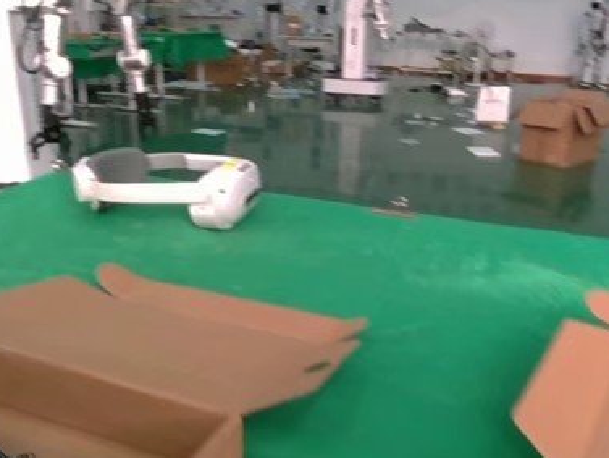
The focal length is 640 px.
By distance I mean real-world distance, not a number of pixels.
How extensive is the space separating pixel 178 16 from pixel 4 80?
4.210m

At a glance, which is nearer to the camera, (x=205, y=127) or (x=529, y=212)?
(x=529, y=212)

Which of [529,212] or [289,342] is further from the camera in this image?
[529,212]

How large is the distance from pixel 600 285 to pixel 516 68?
5964 mm

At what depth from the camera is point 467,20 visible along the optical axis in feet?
20.517

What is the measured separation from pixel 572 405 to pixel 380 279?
0.341m

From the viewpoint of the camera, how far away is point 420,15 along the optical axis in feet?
20.868

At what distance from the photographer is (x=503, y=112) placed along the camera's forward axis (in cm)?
475.7

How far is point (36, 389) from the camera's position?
482mm

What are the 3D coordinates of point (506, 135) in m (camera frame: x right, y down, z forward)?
(1.493, -0.686, 4.706)

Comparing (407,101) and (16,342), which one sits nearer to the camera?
(16,342)

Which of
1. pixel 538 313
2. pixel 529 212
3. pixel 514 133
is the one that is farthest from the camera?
pixel 514 133

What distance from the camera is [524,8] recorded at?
6.085m

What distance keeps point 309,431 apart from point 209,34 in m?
6.343

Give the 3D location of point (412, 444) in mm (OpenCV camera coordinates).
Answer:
(78, 155, 443)

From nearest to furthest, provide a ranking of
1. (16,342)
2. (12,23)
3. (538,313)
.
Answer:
(16,342), (538,313), (12,23)

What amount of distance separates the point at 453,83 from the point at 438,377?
6.143 metres

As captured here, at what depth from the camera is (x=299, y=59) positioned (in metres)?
6.644

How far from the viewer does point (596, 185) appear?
3.628 metres

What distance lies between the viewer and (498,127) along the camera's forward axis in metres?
4.897

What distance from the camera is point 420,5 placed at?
6.343 metres

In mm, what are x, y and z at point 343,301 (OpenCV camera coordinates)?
(41, 77, 662)

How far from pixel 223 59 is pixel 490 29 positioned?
2640 mm
